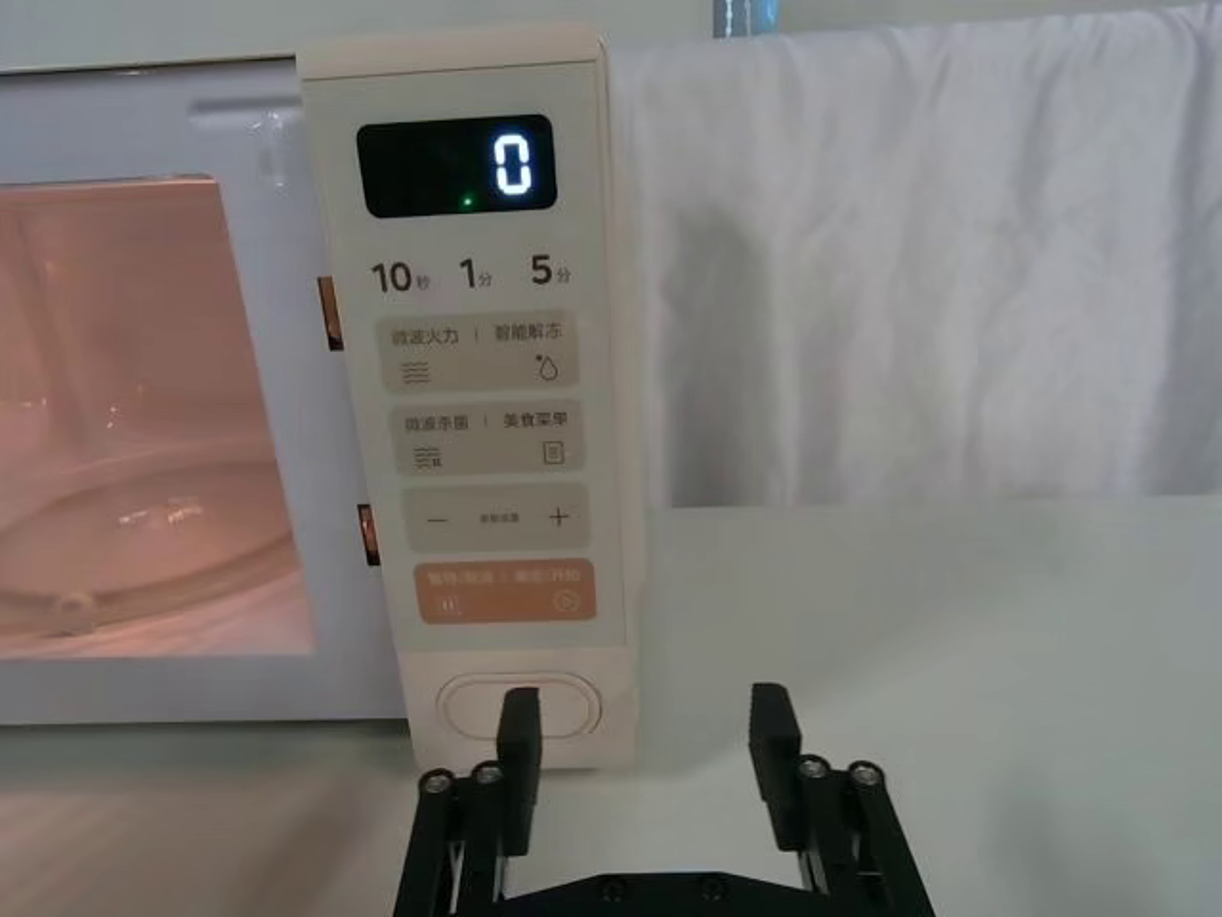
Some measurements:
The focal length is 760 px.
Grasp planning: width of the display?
23 mm
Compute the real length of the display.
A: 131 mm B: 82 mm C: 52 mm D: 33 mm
C
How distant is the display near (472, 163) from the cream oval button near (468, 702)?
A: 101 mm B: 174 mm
B
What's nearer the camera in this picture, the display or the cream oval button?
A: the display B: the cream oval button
A
